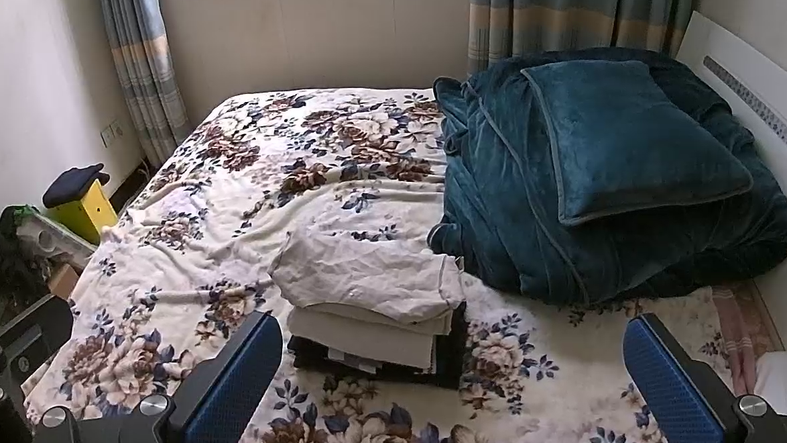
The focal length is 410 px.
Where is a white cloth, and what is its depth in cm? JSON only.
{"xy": [407, 285], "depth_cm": 68.4}
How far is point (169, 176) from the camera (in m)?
1.167
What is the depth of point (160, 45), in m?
1.546
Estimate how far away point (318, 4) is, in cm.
156.5
